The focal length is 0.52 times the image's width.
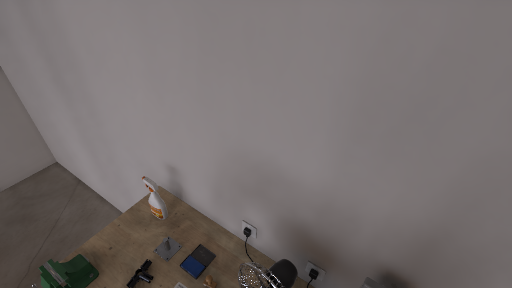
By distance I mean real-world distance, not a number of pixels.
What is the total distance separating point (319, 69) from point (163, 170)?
3.794 ft

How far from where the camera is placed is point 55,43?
149.4 cm

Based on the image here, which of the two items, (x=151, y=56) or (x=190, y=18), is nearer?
(x=190, y=18)

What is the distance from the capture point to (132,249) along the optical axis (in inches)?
53.96

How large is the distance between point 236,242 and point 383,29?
1198mm

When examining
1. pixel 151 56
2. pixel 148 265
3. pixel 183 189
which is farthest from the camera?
pixel 183 189

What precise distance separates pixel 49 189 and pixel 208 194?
232.3 cm

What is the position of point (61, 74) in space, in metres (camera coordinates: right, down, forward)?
(-1.197, -0.428, 1.675)

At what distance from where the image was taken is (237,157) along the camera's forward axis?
42.73 inches

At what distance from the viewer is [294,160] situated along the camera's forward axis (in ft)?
2.990

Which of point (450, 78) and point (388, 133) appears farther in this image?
point (388, 133)

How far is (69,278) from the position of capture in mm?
1144

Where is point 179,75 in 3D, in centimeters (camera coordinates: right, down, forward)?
(-28.8, -25.8, 102.4)

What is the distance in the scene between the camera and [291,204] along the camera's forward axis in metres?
1.045

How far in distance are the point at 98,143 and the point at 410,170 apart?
1976mm

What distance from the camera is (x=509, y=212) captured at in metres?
0.610

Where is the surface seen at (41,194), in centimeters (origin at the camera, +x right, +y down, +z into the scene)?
(-214.2, 50.4, 271.9)

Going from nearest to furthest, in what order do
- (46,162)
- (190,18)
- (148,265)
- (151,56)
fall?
(190,18) → (151,56) → (148,265) → (46,162)

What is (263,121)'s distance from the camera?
2.950 feet

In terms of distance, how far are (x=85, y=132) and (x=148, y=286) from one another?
50.88 inches

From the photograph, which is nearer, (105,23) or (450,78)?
(450,78)

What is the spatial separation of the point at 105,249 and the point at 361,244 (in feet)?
3.971

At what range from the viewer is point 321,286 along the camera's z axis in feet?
4.043
